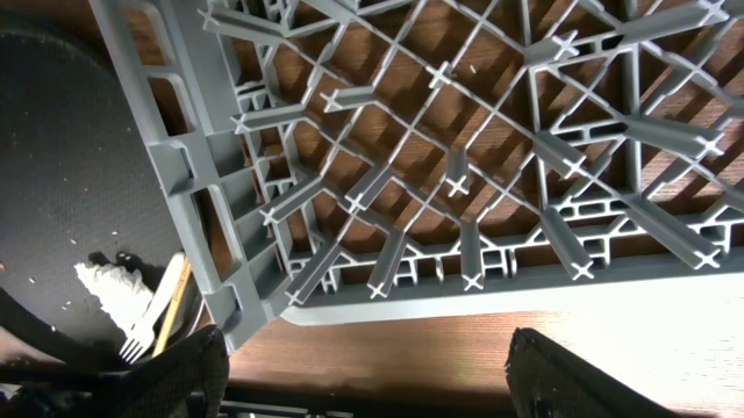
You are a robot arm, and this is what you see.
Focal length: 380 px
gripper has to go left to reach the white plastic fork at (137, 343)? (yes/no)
yes
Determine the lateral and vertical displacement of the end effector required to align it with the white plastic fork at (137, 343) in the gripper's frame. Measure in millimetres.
left by 254 mm, down by 234 mm
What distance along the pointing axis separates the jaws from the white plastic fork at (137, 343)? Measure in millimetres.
around 237 mm
